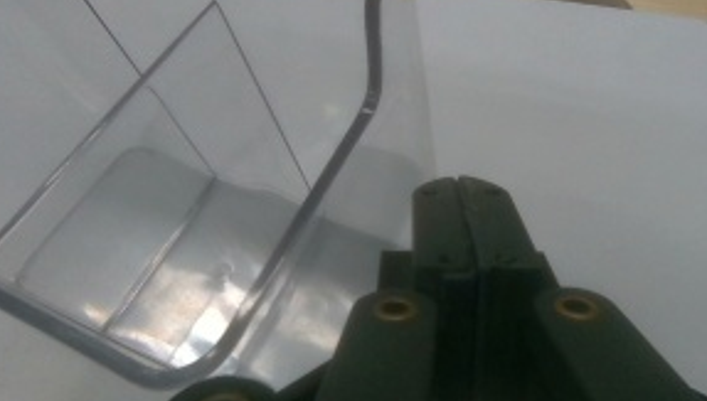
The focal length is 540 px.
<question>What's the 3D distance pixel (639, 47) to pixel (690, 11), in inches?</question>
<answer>approx 2.3 in</answer>
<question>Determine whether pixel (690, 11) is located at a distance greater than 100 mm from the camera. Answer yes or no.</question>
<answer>Yes</answer>
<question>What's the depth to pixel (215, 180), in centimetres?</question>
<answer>I'd say 19.3 cm.</answer>
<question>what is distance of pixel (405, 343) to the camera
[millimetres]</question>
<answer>64 mm, roughly.</answer>
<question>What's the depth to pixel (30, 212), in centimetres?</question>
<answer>It's about 20.2 cm away.</answer>
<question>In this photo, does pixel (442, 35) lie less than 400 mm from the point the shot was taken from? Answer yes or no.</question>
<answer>Yes</answer>
